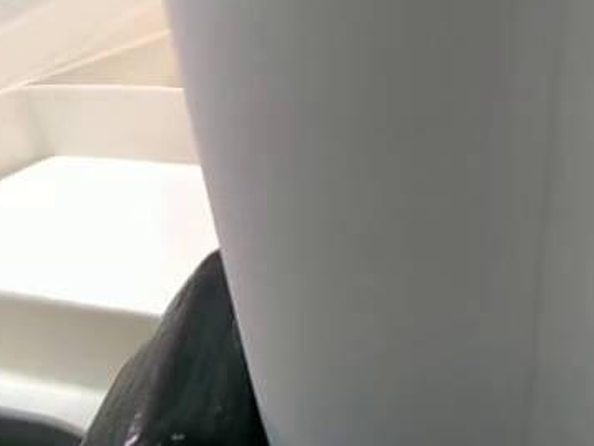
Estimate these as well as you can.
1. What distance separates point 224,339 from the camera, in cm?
Point 224,339 sits about 6 centimetres away.
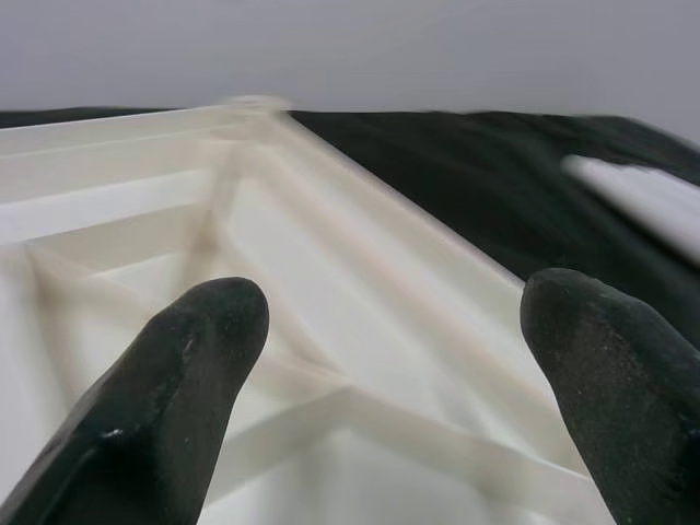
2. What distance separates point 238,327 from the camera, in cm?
Point 238,327 sits about 9 centimetres away.
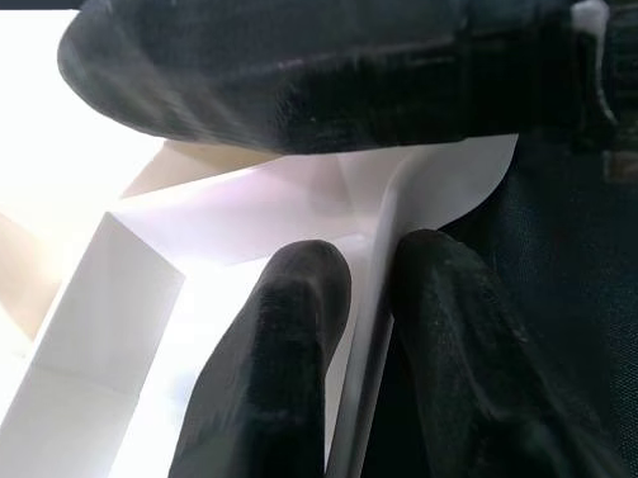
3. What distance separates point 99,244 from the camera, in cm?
Point 99,244 sits about 15 centimetres away.
